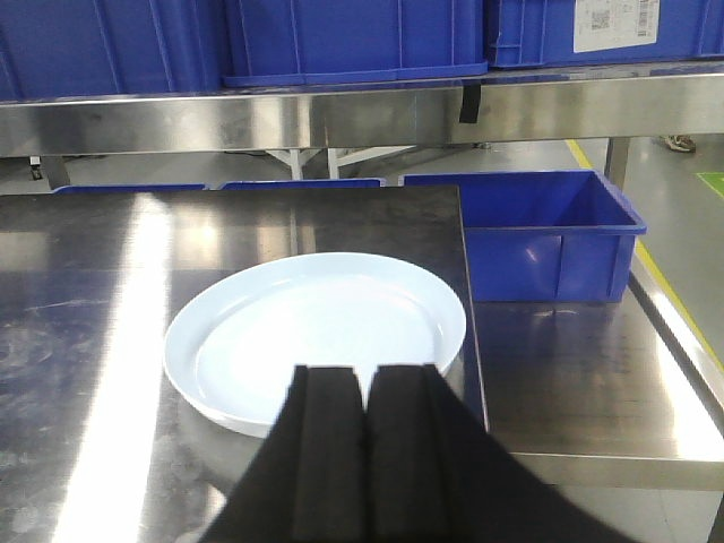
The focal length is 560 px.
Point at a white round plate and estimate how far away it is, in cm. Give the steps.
Location: (363, 311)
Edge pixels: (171, 382), (445, 284)
Span in pixels = √((445 − 171)² + (382 − 284)²) = 291 px
True span ≈ 18.0 cm
Depth = focal length × true span / span in pixels = 560 × 18.0 / 291 = 34.6 cm
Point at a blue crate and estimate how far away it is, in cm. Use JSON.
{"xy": [549, 234], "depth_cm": 106.0}
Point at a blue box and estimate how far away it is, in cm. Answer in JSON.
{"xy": [534, 33], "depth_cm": 72.0}
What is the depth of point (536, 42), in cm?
72.3
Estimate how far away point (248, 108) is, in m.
0.599
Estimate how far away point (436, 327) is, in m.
0.350
